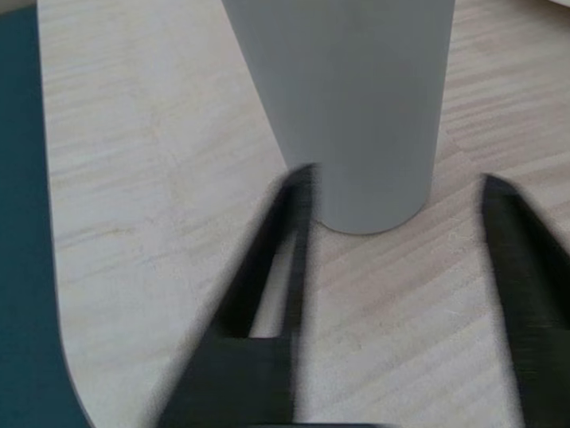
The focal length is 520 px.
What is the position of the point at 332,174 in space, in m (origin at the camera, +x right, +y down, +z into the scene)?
(0.016, -0.014, 0.182)

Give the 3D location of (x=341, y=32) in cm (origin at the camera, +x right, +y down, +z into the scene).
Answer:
(1.5, -4.7, 13.3)

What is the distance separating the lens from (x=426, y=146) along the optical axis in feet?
0.60

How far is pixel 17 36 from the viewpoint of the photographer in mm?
982

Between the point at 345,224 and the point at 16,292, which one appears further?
the point at 16,292

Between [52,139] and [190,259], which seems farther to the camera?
[52,139]

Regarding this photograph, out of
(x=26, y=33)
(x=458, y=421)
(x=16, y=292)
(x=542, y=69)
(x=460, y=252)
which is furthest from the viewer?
(x=26, y=33)

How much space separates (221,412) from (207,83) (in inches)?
10.06

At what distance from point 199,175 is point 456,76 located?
0.14 meters

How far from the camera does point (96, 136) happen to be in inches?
11.16

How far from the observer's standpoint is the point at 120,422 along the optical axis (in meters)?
0.17

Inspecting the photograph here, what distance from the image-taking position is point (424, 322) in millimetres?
180

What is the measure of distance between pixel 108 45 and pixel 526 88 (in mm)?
258

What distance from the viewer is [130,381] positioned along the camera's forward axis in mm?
185

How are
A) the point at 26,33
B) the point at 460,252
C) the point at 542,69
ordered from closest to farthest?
the point at 460,252
the point at 542,69
the point at 26,33

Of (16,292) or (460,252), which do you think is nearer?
(460,252)

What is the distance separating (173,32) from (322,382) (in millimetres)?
259

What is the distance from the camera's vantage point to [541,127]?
0.761 feet

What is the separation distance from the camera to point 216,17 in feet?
1.14

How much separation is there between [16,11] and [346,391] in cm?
112.0

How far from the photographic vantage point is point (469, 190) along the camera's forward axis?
0.22 m

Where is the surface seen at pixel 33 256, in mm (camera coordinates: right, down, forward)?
(-283, 48, 625)
